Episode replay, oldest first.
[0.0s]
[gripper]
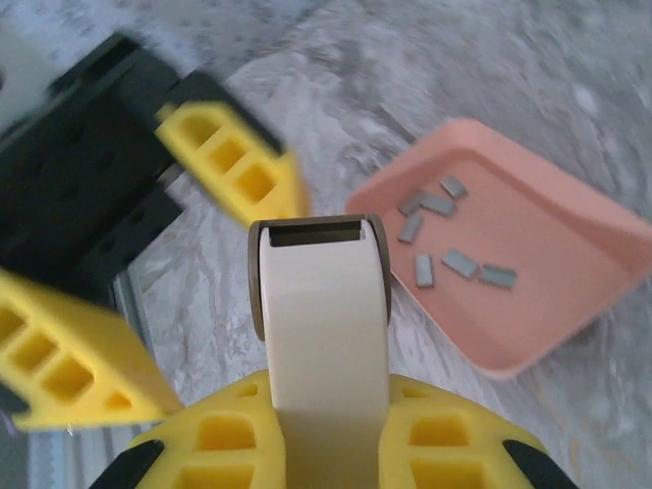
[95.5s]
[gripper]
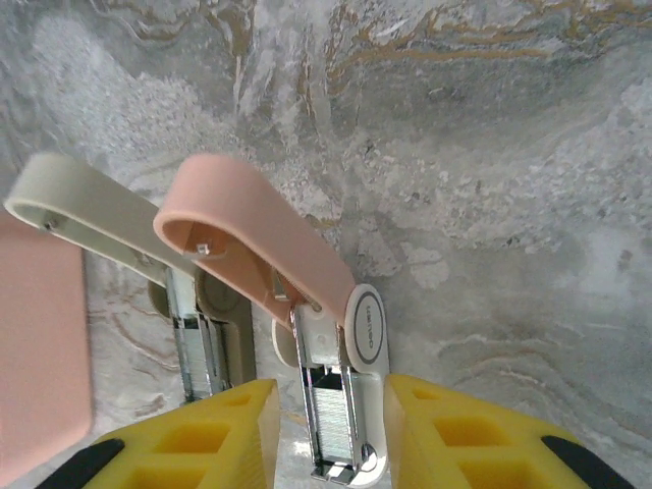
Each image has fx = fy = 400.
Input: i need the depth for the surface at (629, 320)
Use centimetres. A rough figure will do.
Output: 10
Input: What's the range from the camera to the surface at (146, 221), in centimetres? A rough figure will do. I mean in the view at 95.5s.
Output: 12
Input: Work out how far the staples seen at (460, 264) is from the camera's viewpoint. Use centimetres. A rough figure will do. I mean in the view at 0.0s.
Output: 30
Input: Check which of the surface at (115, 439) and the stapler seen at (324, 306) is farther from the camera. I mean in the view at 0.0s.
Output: surface at (115, 439)
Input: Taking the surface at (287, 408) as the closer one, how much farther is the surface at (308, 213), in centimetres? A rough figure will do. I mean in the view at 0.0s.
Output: 6
